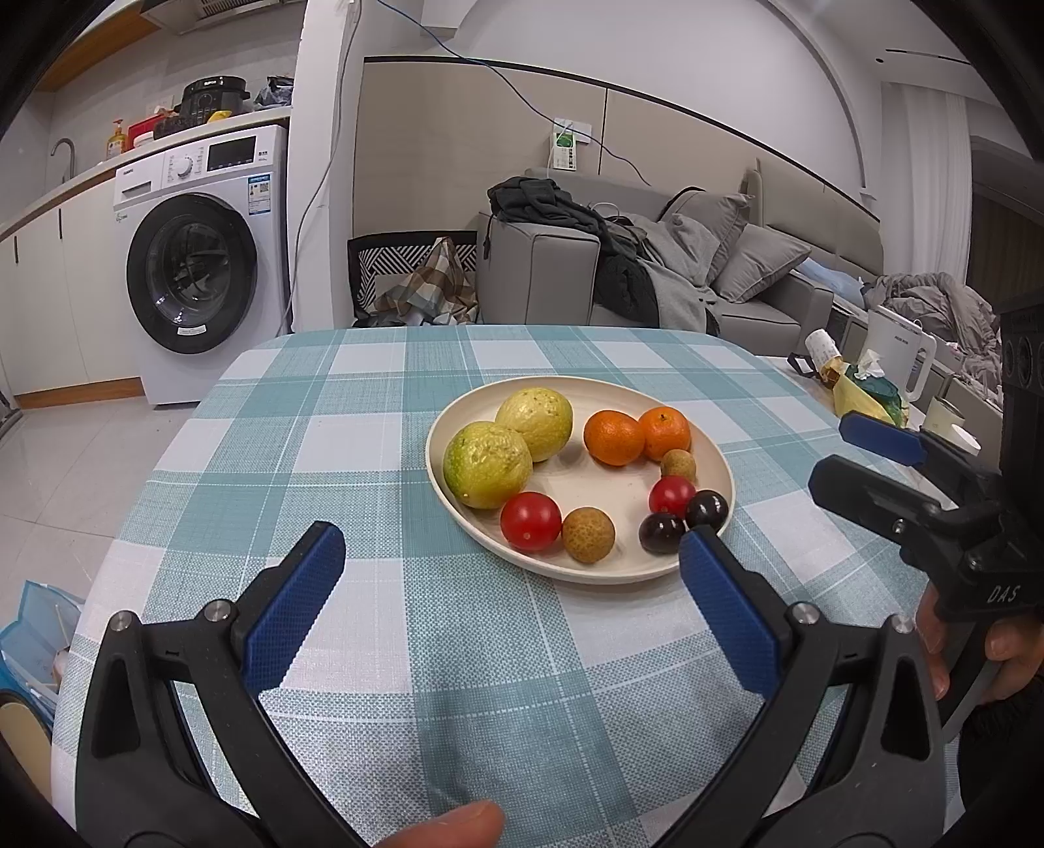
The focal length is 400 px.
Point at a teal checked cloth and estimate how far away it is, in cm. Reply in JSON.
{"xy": [451, 675], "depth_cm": 14.0}
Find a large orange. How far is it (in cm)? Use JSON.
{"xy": [614, 437], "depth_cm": 25.2}
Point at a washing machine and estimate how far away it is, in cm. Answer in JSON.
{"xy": [201, 210], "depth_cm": 72.4}
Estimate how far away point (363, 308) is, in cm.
150.9
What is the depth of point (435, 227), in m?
1.46
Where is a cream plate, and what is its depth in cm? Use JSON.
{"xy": [571, 478], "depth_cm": 25.3}
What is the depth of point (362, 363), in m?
0.38
